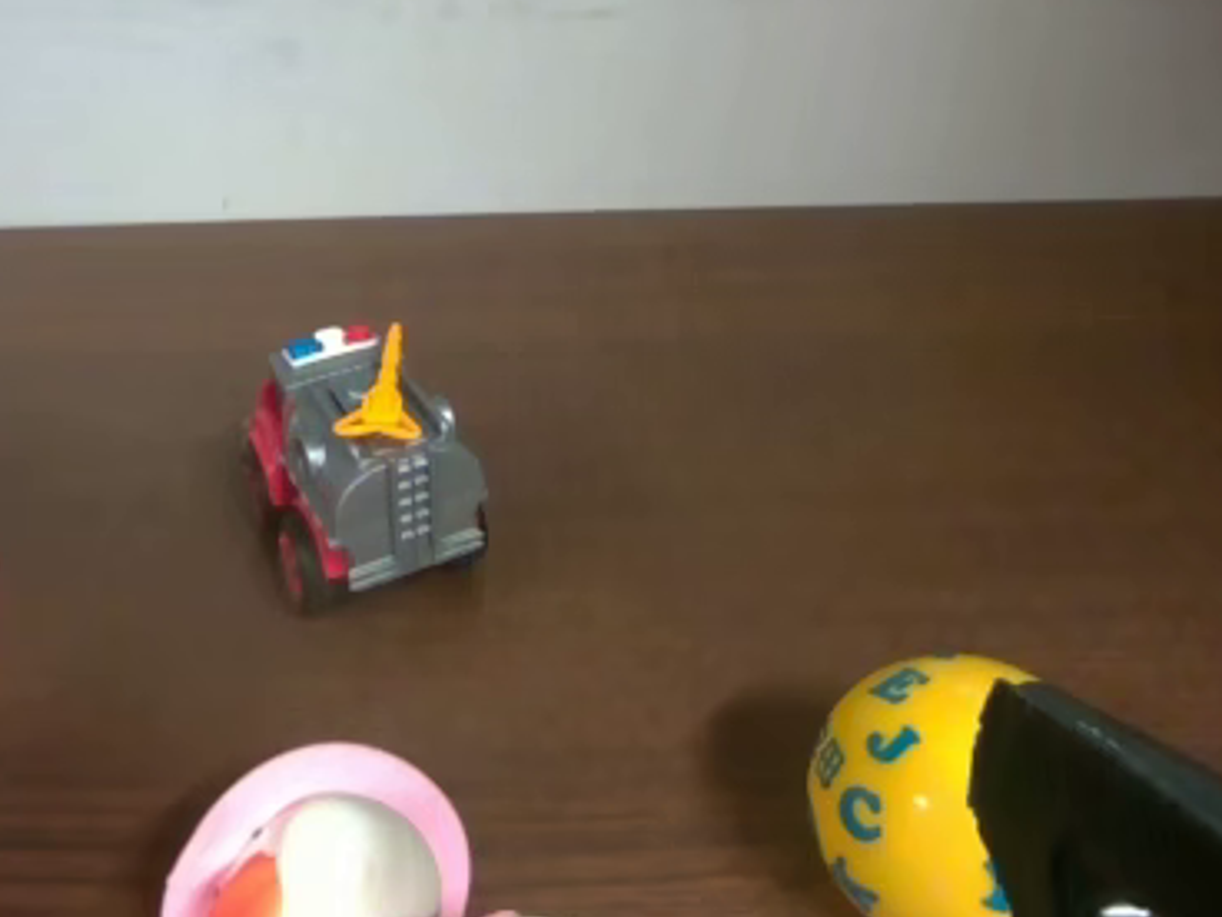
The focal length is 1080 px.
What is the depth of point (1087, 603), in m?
0.35
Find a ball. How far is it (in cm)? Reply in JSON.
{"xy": [904, 855], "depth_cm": 22.4}
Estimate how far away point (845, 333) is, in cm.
50.3
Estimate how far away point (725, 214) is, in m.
0.62
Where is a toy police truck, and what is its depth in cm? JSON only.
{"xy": [366, 473], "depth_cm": 31.1}
